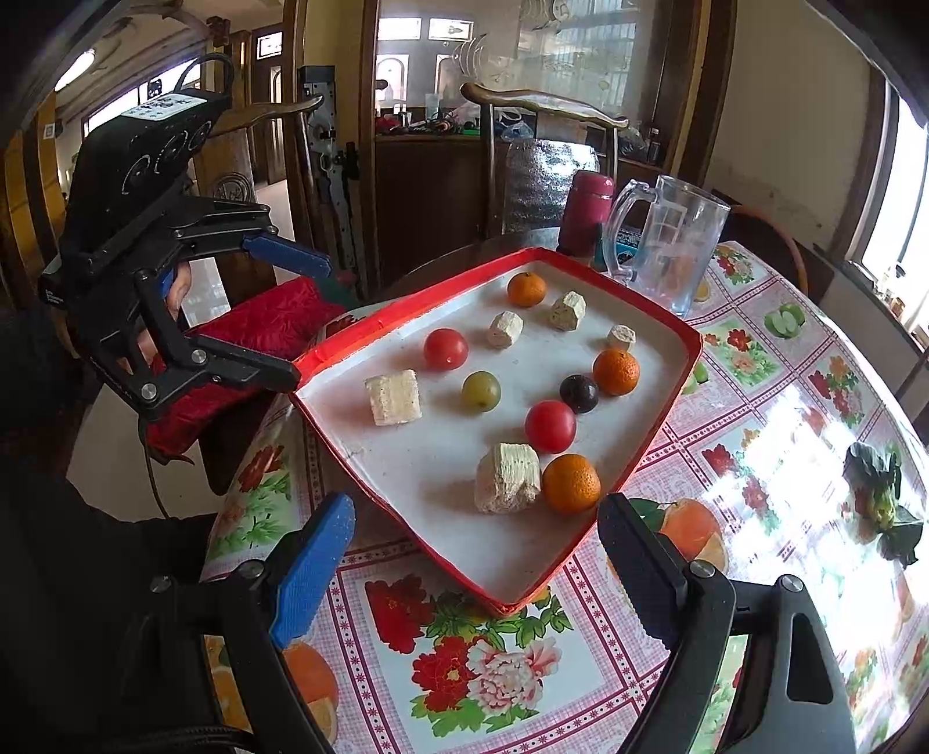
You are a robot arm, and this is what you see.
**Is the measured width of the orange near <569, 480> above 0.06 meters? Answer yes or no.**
no

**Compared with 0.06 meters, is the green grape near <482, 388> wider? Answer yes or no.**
no

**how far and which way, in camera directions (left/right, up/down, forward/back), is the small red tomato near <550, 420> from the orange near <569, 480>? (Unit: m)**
left: 0.004 meters; up: 0.030 meters; forward: 0.032 meters

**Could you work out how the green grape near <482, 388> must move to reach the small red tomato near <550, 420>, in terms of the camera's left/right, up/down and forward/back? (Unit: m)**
right: 0.040 meters; down: 0.019 meters; back: 0.019 meters

